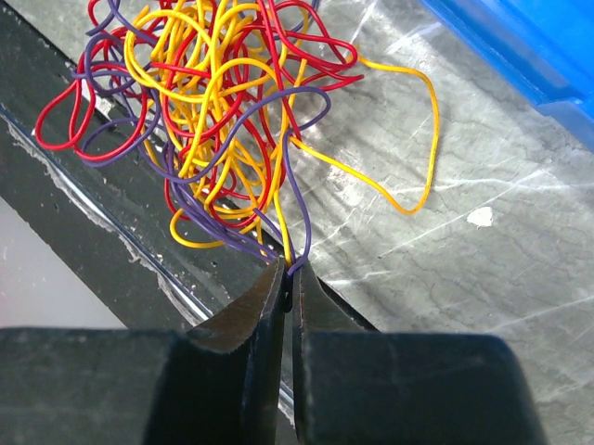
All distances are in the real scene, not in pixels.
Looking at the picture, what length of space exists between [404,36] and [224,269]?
0.147 m

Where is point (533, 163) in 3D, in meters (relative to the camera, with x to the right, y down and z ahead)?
(0.091, -0.023, 0.143)

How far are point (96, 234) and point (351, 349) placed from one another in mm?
246

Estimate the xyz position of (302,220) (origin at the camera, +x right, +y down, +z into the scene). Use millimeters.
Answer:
(-2, 0, 184)

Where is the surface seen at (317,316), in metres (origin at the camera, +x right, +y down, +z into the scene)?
(0.003, 0.023, 0.086)

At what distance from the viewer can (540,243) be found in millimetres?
147

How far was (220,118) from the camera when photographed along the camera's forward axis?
0.485ft

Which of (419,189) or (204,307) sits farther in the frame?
(204,307)

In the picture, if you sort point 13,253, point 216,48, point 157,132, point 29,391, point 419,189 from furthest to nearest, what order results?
point 13,253 > point 157,132 > point 419,189 > point 216,48 > point 29,391

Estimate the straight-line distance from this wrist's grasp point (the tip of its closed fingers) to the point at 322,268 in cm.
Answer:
3.9

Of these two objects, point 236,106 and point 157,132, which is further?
point 157,132

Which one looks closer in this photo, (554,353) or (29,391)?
(29,391)

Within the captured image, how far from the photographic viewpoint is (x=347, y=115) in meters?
0.167

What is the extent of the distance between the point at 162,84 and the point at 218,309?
0.410 ft

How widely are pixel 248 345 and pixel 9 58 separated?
11.46 inches

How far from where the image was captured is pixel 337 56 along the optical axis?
160mm

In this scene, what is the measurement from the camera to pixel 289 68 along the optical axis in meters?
0.171

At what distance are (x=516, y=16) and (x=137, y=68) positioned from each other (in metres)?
0.136

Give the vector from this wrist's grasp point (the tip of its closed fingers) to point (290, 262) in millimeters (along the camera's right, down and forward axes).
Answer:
(0, -2, -10)

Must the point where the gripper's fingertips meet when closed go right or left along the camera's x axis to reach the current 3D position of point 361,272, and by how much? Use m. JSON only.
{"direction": "right", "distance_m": 0.033}

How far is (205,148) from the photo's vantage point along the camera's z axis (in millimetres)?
161

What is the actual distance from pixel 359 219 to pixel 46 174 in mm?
214

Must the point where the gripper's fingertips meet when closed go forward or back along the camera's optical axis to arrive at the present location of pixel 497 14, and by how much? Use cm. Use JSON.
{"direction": "back", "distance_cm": 5.3}

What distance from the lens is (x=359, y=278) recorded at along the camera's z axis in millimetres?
178

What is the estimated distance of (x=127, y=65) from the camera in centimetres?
15.0

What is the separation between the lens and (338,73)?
0.164 meters

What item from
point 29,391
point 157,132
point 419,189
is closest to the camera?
point 29,391
